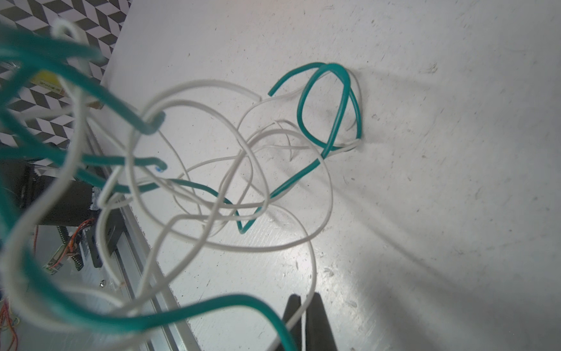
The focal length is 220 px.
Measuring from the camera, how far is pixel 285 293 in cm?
14.4

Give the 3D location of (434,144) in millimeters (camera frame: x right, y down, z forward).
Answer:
(83, -16, 111)

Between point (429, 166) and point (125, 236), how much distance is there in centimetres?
35.4

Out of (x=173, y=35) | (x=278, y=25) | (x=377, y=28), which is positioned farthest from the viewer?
(x=173, y=35)

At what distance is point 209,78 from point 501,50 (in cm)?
25.6

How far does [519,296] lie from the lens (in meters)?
0.077

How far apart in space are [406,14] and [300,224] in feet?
0.490

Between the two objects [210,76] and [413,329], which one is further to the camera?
[210,76]

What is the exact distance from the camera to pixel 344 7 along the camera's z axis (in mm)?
172

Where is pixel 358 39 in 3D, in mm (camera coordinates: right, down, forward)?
(58, -93, 157)

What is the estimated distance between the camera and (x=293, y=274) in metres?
0.144

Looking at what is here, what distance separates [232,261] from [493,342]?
0.539 feet

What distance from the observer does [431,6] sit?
0.132 metres

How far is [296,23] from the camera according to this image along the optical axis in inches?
7.89

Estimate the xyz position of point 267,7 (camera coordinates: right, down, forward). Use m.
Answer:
(-0.012, -0.166, 0.236)

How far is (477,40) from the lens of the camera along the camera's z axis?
0.365 feet

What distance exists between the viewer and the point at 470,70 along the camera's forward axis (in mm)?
109

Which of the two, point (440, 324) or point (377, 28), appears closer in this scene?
point (440, 324)

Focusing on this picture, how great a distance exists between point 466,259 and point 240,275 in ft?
0.485

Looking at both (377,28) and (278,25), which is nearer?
(377,28)

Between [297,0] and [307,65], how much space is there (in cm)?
8.5

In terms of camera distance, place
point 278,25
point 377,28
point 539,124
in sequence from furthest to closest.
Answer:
point 278,25
point 377,28
point 539,124

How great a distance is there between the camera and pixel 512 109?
0.094 m
